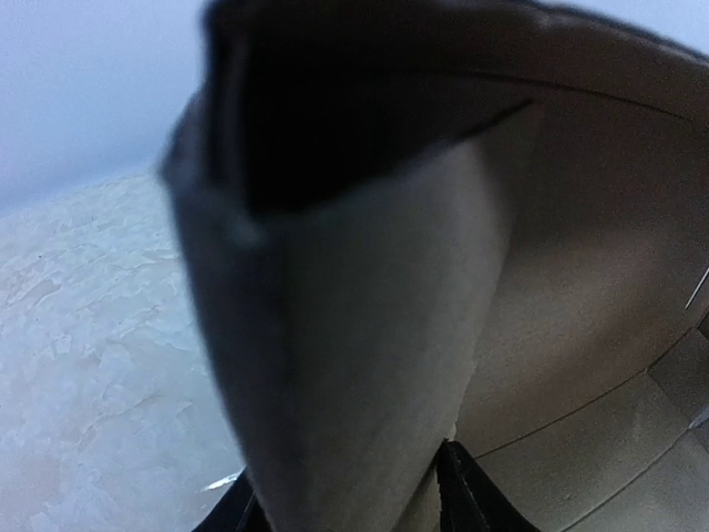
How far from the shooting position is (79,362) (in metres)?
0.210

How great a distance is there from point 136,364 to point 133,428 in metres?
0.047

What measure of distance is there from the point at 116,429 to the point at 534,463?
0.231 metres

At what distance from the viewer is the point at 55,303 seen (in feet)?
0.815

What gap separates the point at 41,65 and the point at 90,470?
446 millimetres

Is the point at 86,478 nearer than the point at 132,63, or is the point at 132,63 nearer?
the point at 86,478

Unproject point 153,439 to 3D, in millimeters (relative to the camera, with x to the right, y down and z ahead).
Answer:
(-110, 94, 179)

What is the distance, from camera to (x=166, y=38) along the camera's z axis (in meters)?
0.393

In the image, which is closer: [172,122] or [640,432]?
[640,432]

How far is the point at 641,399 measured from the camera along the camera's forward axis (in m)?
0.203

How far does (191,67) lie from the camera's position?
1.421 ft

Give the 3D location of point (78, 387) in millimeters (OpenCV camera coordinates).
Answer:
(-175, 76, 195)

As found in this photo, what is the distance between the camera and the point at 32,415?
173 mm

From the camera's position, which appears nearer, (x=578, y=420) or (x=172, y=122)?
(x=578, y=420)

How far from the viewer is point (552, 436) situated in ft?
0.621

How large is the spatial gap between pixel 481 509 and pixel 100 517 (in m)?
0.188

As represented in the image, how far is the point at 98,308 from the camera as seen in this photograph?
250 millimetres

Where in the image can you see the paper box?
(367, 311)
